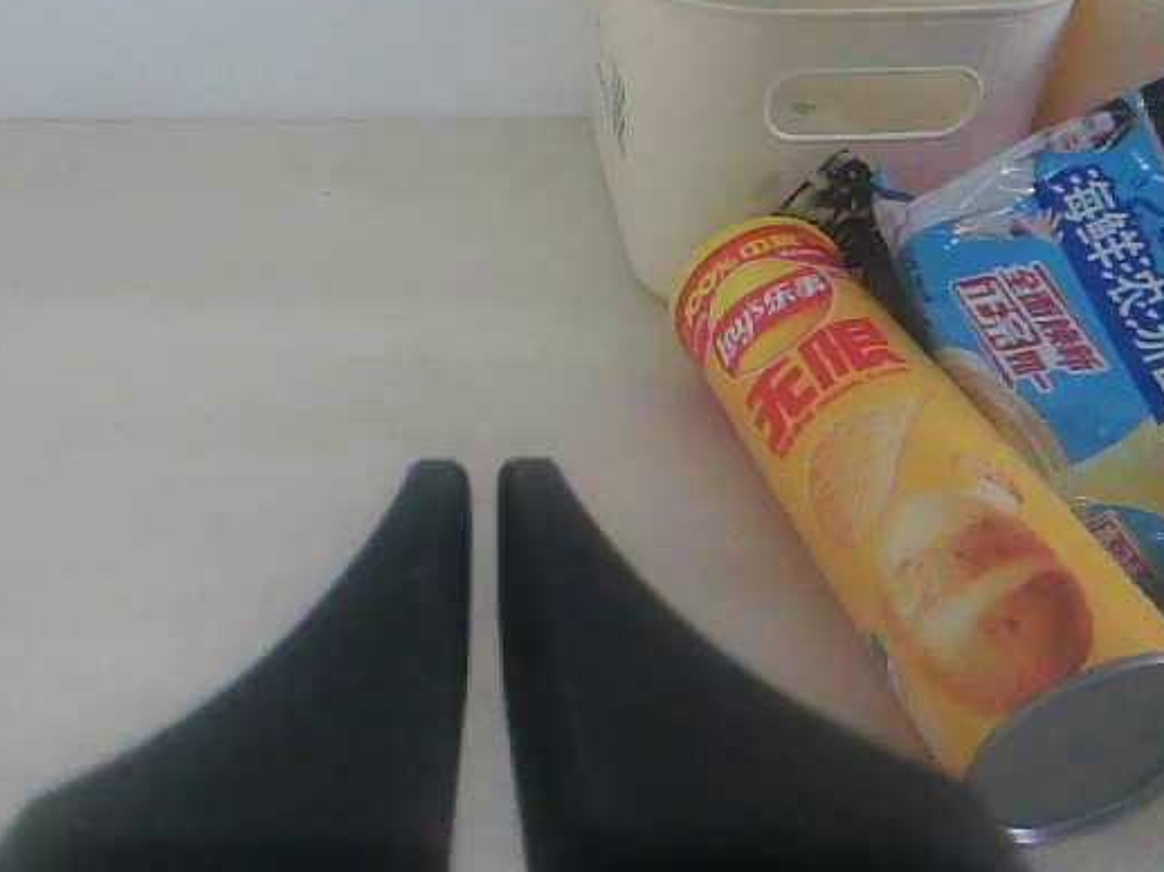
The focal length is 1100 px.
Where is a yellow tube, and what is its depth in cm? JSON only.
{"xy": [922, 538], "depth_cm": 30.6}
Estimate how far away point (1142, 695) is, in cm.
26.1
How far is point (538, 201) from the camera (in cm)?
60.7
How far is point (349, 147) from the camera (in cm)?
67.1
